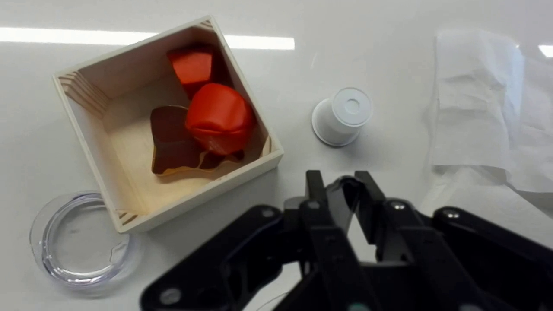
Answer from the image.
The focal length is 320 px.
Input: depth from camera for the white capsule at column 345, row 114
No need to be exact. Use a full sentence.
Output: In camera coordinates, the white capsule at column 345, row 114 has a depth of 27 cm.
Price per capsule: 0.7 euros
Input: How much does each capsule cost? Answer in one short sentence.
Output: Each capsule costs 0.7 euros.
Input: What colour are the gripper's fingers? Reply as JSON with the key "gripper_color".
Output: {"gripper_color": "black"}
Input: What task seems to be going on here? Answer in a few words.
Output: Probably handling small tabletop objects
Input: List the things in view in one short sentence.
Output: There is a wooden box with red and brown items in it, a small white capsule-like object, a clear round object, crumpled white paper or cloth and a gripper.
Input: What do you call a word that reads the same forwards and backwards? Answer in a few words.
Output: A palindrome
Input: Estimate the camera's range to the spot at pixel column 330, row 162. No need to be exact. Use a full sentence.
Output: The distance from the camera to the spot at pixel column 330, row 162 is 31 cm.
